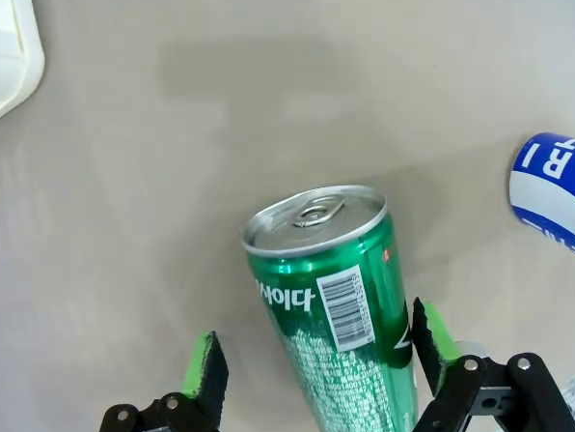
What's the distance to the spot at <314, 101> from the camera position (centimetres)? Round it. Don't use digits.
=> thirteen centimetres
How far is the spot at <184, 172> from where the picture was taken (centimetres)? Round it. Don't use digits.
=> fourteen centimetres
I'd like the distance from the camera to the spot at <284, 128>. (Unit: centimetres) Round it. Don't use digits.
=> fourteen centimetres
Work out how far the spot at <529, 297> is from the camera's viewpoint. (Unit: centimetres) Round it. Don't use digits.
=> eighteen centimetres
For this image, determine the depth of the spot at <249, 326>. (Unit: centimetres) Round it. Don't use digits.
=> sixteen centimetres
Quick one: depth of the spot at <48, 43> (centimetres)? Round it. Don't use digits.
=> eleven centimetres
What is the distance between the camera and the spot at <421, 326> (centimetres)? Round it. Don't use digits.
=> twelve centimetres
What is the distance between the spot at <284, 128> and the spot at <529, 297>, measured point to point (centimetres)? Round it. Don't use digits.
=> eighteen centimetres
